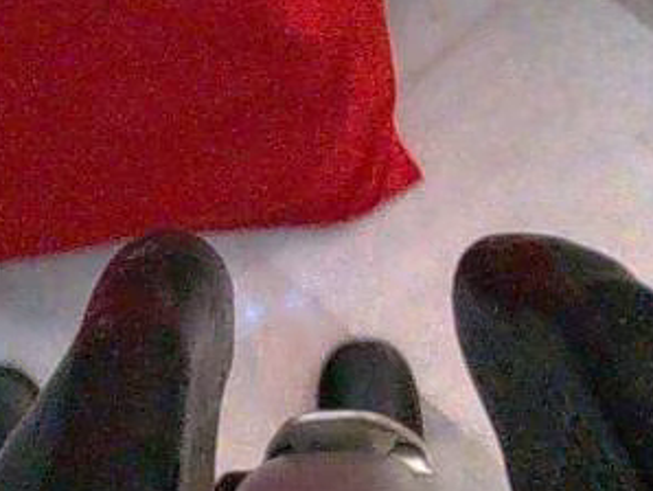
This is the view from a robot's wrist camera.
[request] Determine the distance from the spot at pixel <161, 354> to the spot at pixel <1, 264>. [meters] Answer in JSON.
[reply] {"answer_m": 0.605}
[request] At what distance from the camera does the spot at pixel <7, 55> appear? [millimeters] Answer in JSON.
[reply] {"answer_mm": 422}
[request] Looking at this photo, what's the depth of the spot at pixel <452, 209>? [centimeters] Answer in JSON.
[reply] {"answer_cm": 61.8}
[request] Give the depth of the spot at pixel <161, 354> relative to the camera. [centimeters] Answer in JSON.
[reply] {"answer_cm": 7.0}
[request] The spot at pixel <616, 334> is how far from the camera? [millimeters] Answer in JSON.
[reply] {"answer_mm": 74}
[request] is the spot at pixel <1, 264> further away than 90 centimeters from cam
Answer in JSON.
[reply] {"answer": false}
